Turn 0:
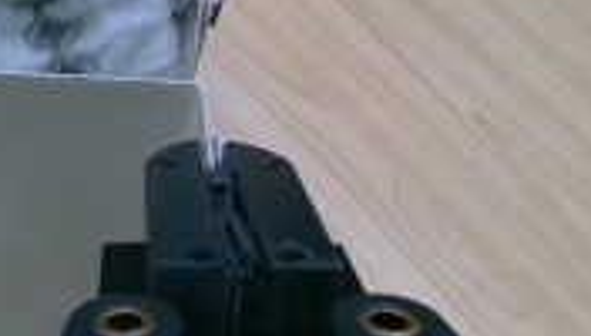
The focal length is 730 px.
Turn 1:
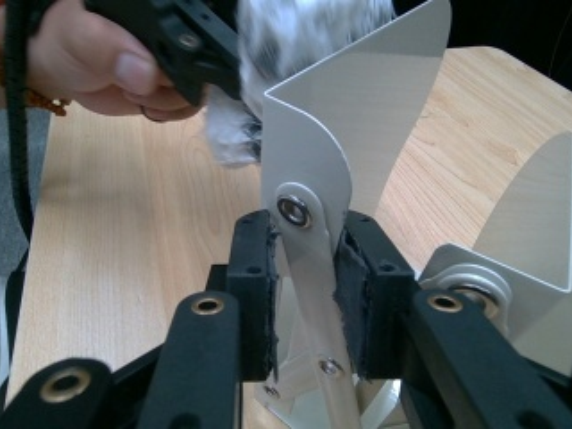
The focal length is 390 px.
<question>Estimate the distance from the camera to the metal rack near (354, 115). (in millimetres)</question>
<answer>150</answer>
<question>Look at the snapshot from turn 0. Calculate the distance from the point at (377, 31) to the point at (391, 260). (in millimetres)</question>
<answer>129</answer>
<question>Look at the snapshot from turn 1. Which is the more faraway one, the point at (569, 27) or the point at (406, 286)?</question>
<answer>point at (569, 27)</answer>
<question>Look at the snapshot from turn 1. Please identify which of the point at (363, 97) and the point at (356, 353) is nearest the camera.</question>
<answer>point at (356, 353)</answer>
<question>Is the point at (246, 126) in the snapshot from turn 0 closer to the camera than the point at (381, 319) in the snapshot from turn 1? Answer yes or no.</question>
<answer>No</answer>
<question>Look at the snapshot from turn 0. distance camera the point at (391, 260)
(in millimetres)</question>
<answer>300</answer>
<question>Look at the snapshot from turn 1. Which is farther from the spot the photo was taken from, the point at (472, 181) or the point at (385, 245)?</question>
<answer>point at (472, 181)</answer>
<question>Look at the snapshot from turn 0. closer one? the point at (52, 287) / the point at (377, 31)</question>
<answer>point at (52, 287)</answer>
